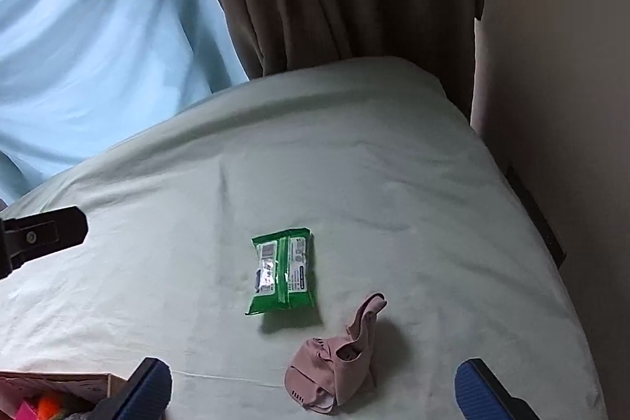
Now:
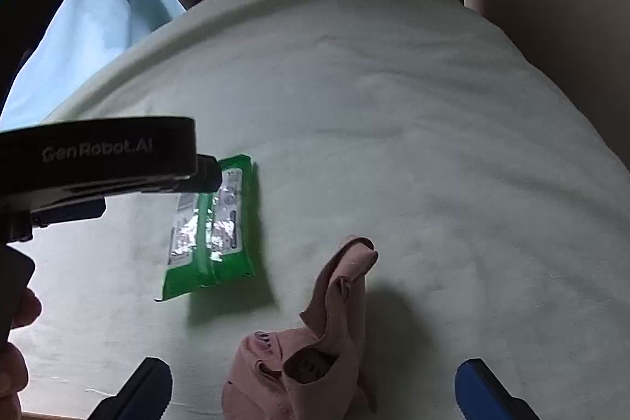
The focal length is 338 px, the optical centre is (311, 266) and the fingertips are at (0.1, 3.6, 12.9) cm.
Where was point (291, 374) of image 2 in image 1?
[337, 358]
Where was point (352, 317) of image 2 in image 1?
[370, 332]
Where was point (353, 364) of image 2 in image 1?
[367, 357]
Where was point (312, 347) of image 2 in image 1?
[350, 345]
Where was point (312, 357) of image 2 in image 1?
[349, 350]
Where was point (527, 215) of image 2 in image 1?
[472, 286]
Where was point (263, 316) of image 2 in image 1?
[313, 330]
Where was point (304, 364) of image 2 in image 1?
[344, 354]
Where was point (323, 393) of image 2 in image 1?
[352, 371]
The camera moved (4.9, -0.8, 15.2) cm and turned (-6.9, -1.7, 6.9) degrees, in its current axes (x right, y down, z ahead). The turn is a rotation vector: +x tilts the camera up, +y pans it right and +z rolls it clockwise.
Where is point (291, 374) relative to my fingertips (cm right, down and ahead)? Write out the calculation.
Same point in image 1: (337, 358)
Lens distortion: small
Without the rotation = (337, 358) rotated by (6.9, 1.7, -6.9) degrees = (355, 312)
Disparity in x = 355 - 291 = 64 px
Pixels from centre = 355 - 311 = 44 px
Depth = (focal length * move right - pixels from centre * move ahead) / disparity = (338 * 4.9 - 44 * 15.2) / 64 = (1656.2 - 668.8) / 64 = 987.4 / 64 = 15.4 cm
Right of the camera: about -1.0 cm
Down from the camera: about 5.1 cm
Offset = (right, down, depth) - fingertips = (-1.0, 5.1, 15.4) - (0.1, 3.6, 12.9) = (-1.1, 1.5, 2.5) cm
Between the fingers? no
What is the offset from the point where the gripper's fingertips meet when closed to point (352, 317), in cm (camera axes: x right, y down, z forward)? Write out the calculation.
Same point in image 1: (370, 332)
Lens distortion: small
Without the rotation = (370, 332) rotated by (6.9, 1.7, -6.9) degrees = (384, 283)
Disparity in y = 283 - 317 = -34 px
Pixels from centre = 283 - 266 = 17 px
Depth = (focal length * move down - pixels from centre * move ahead) / disparity = (338 * (-0.8) - 17 * 15.2) / (-34) = (-270.4 - 258.4) / (-34) = -528.8 / (-34) = 15.6 cm
Right of the camera = (x - centre x) * depth / focal length = (352 - 311) * 15.6 / 338 = 1.9 cm
Down from the camera = (y - centre y) * depth / focal length = (317 - 266) * 15.6 / 338 = 2.4 cm
Offset = (right, down, depth) - fingertips = (1.9, 2.4, 15.6) - (0.1, 3.6, 12.9) = (1.8, -1.2, 2.7) cm
Between the fingers? no
